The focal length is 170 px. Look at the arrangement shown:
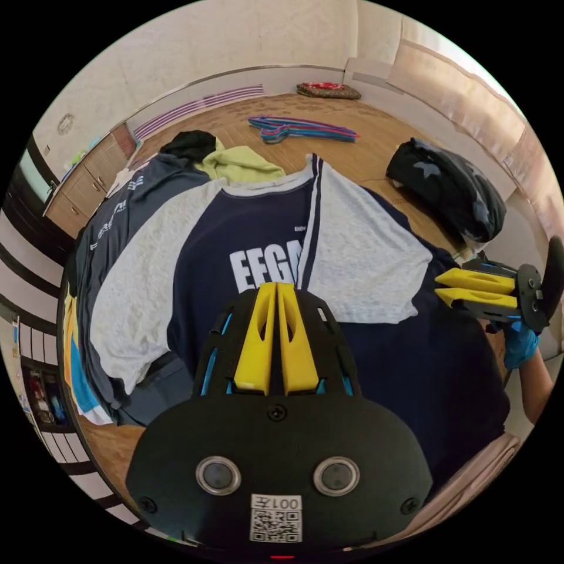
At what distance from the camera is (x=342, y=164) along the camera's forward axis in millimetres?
396

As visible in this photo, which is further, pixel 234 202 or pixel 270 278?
pixel 234 202

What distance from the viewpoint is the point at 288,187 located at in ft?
1.06

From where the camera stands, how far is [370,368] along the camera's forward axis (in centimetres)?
19.4

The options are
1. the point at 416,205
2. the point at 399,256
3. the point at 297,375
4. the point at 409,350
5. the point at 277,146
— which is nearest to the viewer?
the point at 297,375

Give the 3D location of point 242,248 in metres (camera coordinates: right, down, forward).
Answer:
(-0.062, -0.056, 0.237)

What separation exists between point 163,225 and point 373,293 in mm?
370

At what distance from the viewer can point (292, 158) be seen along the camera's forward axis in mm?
407

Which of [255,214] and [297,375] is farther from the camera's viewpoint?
[255,214]

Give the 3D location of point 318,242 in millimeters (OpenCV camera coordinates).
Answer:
(54, -68, 254)

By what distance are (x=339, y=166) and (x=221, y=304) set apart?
47.9 cm

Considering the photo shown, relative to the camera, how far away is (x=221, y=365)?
2.59 inches

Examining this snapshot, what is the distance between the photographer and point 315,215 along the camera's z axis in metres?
0.28

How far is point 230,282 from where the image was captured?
0.716ft

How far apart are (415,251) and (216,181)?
0.43 m

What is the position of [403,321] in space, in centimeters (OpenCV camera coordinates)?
(18.3, 5.4, 21.1)

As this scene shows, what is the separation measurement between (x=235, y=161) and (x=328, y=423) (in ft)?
1.54

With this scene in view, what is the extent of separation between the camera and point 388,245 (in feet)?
0.86

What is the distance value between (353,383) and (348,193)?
356 mm

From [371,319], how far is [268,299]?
173mm

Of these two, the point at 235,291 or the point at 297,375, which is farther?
the point at 235,291

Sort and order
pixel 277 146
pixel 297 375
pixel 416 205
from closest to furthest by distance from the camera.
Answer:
pixel 297 375, pixel 416 205, pixel 277 146

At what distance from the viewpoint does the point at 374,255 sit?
25.5 cm
